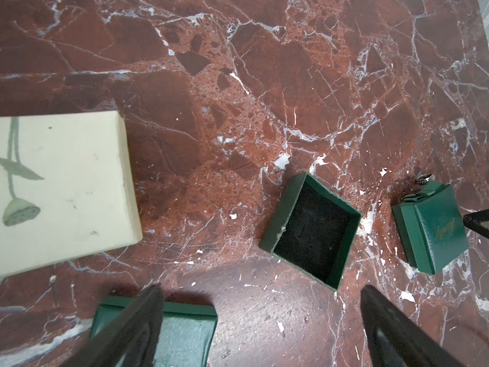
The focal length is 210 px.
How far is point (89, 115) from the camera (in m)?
0.141
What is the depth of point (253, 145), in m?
0.224
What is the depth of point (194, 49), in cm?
21.3
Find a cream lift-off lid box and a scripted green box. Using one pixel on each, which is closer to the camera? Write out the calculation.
Cream lift-off lid box: pixel (50, 207), depth: about 12.8 cm
Scripted green box: pixel (311, 229), depth: about 21.9 cm
Compare the depths: 12.8 < 21.9
Closer: cream lift-off lid box
